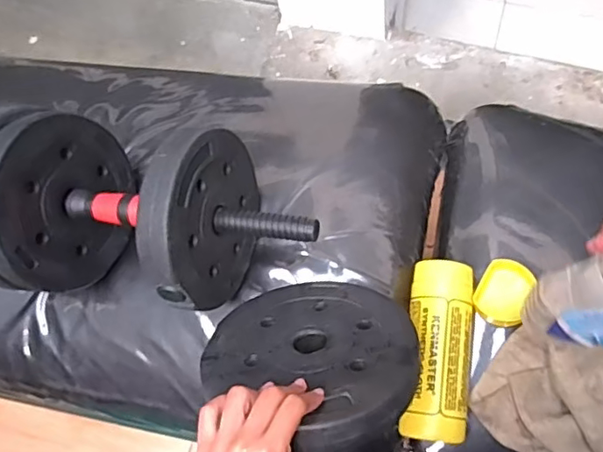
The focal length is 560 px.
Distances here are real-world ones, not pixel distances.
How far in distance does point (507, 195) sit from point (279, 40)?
2.908 ft

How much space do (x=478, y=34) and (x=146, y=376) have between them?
5.073 ft

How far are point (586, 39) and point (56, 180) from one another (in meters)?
1.662

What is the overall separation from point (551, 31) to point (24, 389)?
172.1 centimetres

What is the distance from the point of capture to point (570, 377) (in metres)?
0.535

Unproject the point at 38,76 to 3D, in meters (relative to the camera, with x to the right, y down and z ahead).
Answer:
(-0.451, -0.257, 0.994)

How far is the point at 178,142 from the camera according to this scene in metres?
0.504

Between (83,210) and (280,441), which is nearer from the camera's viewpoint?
(280,441)

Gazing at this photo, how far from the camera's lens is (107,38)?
62.66 inches

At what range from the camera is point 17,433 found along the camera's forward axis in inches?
49.61

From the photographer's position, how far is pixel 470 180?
68.4 cm

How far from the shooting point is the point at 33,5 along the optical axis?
162.8 cm

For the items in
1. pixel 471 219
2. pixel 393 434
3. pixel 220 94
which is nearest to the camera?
pixel 393 434

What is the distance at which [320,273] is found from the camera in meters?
0.631

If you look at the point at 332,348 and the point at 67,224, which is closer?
the point at 332,348

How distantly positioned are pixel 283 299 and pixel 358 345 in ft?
0.364

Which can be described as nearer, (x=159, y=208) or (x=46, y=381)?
(x=159, y=208)

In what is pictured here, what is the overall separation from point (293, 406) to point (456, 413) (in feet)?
0.710

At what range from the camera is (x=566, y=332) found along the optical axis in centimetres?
48.2

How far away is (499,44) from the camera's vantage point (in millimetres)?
1716

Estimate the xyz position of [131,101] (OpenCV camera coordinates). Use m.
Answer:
(-0.231, -0.171, 0.779)

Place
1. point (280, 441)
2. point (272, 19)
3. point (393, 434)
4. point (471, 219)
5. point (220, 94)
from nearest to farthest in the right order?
1. point (280, 441)
2. point (393, 434)
3. point (471, 219)
4. point (220, 94)
5. point (272, 19)

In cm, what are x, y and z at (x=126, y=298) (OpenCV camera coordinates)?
(-19.2, 8.0, 63.4)
